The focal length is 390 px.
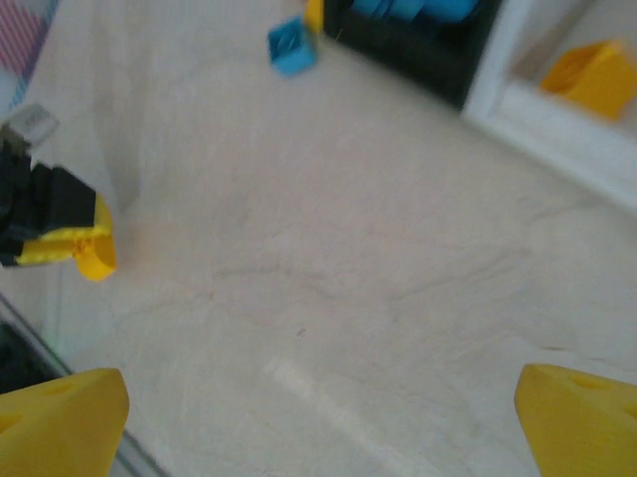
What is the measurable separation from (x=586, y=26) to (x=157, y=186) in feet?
1.156

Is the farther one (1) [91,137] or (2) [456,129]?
(1) [91,137]

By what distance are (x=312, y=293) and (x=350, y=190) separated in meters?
0.080

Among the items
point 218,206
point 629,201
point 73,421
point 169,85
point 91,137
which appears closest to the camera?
point 73,421

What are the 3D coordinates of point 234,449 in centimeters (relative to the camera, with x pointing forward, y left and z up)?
(29.7, 6.1, -16.1)

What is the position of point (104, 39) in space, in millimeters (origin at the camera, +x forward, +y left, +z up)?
(456, 247, 237)

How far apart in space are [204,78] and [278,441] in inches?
12.68

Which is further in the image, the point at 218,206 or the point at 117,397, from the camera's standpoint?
the point at 218,206

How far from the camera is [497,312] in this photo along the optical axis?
0.750ft

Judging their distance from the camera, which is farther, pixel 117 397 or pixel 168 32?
pixel 168 32

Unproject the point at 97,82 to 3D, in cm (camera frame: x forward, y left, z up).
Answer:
(44.9, 25.1, 18.2)

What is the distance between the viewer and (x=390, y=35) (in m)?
0.237

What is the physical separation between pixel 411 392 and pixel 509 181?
0.143 metres

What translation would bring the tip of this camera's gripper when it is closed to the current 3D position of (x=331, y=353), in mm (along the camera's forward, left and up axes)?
(179, -11, -44)

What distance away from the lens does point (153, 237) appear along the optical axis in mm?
370

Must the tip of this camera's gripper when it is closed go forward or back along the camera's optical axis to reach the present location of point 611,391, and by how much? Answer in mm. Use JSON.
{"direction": "back", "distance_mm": 19}

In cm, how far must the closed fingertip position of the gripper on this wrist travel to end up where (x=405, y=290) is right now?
17.2

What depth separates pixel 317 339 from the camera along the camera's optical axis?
0.915ft

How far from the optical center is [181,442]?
1.055 ft

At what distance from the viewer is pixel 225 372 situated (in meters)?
0.311

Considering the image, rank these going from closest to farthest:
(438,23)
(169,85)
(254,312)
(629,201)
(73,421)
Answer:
1. (73,421)
2. (629,201)
3. (438,23)
4. (254,312)
5. (169,85)

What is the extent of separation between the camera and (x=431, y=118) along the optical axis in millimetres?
263

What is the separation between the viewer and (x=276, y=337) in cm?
29.4

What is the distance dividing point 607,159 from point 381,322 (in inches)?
5.99

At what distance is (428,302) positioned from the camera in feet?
0.811

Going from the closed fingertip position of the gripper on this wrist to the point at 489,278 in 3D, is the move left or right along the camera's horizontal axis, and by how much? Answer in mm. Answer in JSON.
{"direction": "right", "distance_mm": 103}
